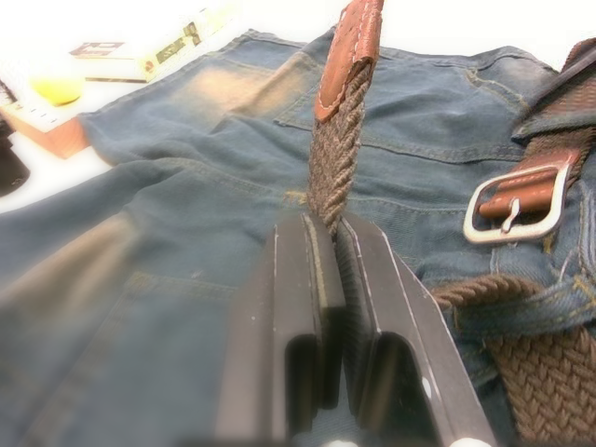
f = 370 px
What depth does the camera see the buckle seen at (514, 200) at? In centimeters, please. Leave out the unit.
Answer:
18.9
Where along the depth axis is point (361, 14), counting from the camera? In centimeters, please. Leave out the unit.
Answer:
9.3
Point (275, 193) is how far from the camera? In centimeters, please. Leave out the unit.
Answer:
26.3
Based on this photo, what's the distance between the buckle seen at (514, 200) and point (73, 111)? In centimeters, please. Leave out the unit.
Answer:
50.4
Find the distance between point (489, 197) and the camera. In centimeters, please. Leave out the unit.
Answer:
20.9
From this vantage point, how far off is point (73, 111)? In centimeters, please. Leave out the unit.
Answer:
46.7
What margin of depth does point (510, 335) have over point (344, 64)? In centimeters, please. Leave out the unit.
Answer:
5.7
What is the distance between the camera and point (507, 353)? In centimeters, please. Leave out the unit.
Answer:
15.1
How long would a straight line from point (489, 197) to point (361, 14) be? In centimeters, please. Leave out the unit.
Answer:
15.5
